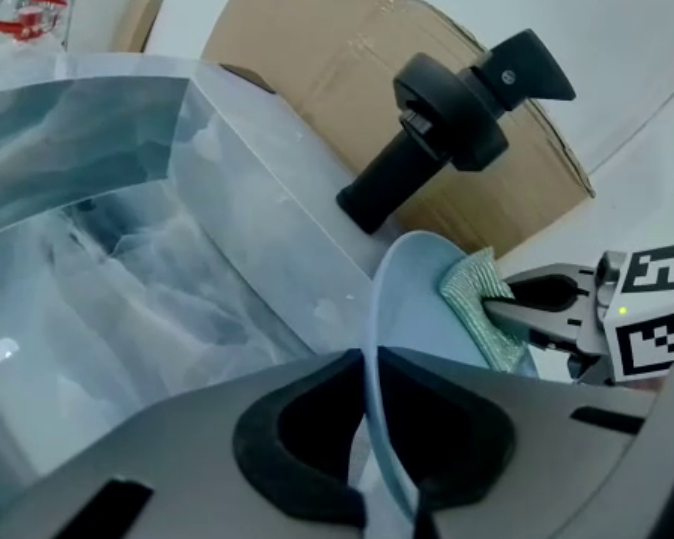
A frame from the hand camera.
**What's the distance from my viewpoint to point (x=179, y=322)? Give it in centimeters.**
Point (x=179, y=322) sits about 19.0 cm away.

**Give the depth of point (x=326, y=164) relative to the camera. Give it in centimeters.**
Depth: 22.4 cm.

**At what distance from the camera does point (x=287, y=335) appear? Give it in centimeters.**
Roughly 24.9 cm from the viewpoint.

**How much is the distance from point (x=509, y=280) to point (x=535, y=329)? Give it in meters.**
My estimate is 0.073 m.

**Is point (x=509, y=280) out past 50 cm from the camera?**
Nope

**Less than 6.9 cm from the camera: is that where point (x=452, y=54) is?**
Nope

